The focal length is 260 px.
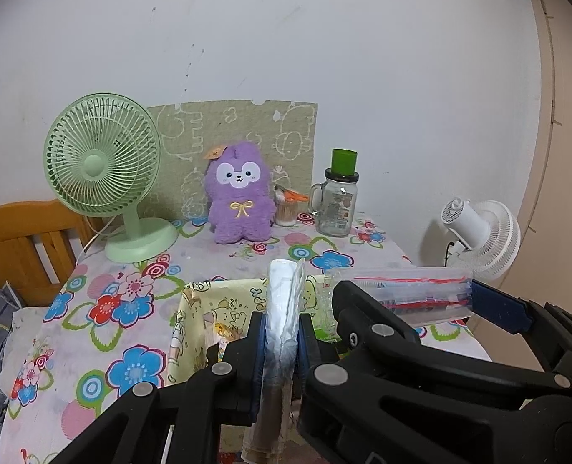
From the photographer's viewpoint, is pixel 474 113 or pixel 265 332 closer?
pixel 265 332

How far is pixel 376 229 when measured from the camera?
0.598 meters

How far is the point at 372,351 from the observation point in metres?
0.064

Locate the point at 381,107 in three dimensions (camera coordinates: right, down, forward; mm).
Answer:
(246, -326, 575)

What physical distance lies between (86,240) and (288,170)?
0.554 meters

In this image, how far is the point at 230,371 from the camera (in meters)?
0.071

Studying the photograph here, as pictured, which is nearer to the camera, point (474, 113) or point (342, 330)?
point (342, 330)

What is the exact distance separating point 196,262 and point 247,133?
0.309 metres

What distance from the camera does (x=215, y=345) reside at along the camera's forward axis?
0.746 ft

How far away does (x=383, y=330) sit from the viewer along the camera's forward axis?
0.234 ft

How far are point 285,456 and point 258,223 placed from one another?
0.407 metres

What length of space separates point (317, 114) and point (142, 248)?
48.3cm

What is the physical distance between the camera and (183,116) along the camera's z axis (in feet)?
1.631

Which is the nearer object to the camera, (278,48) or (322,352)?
(322,352)

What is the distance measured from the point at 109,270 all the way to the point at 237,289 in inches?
12.66

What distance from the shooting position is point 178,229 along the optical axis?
551 millimetres

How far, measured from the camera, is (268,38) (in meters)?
0.450

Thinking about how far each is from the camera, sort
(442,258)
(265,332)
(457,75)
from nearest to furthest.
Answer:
1. (265,332)
2. (457,75)
3. (442,258)

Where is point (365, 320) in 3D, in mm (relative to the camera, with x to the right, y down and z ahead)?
(29, 31, 86)

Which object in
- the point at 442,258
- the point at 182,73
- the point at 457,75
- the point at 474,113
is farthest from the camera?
the point at 442,258

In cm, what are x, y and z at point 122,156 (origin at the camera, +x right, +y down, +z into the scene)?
(-24.0, -11.7, 31.3)

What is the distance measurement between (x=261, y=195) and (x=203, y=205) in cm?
17.7

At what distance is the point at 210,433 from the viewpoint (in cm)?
4.6
